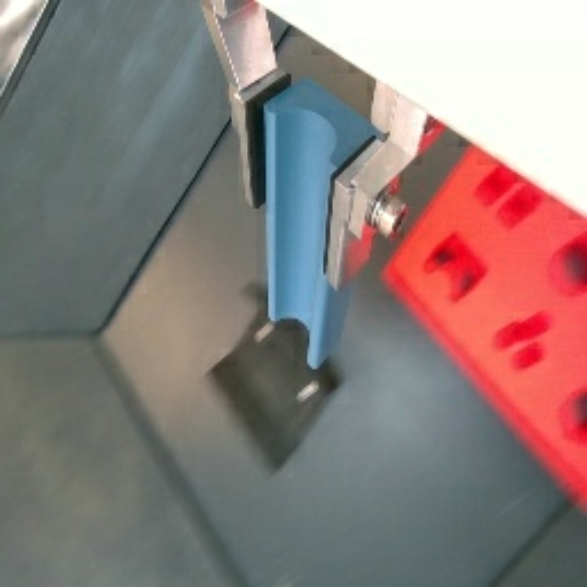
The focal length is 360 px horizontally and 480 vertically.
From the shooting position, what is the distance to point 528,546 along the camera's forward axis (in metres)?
0.34

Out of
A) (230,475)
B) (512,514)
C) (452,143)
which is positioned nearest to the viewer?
(512,514)

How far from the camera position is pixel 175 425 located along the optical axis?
478 millimetres

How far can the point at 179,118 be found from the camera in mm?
460

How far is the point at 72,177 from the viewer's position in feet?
1.48

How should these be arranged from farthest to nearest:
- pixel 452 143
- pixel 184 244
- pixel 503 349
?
pixel 184 244 > pixel 452 143 > pixel 503 349

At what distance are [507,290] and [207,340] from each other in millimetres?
343

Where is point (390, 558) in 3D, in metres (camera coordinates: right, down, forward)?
(0.112, 0.215, 0.383)

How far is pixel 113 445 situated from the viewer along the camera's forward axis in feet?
1.52

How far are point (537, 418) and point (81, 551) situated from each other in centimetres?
48.4

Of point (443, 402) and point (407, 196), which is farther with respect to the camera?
point (407, 196)

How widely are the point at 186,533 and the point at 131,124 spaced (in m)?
0.39

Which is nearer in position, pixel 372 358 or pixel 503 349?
pixel 503 349

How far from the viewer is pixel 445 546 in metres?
0.37

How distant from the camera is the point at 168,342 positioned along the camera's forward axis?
0.49 metres

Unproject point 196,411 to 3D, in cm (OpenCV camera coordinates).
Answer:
(-12.0, 11.7, 47.0)

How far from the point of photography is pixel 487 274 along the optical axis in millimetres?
328

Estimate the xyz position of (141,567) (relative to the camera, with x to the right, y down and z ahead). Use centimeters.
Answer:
(-17.0, 23.9, 41.2)

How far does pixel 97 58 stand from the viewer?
418 mm

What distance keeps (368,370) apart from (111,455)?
13.22 inches

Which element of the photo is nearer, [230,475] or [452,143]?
[452,143]

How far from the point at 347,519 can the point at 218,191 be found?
13.53 inches

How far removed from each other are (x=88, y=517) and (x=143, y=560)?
0.252ft
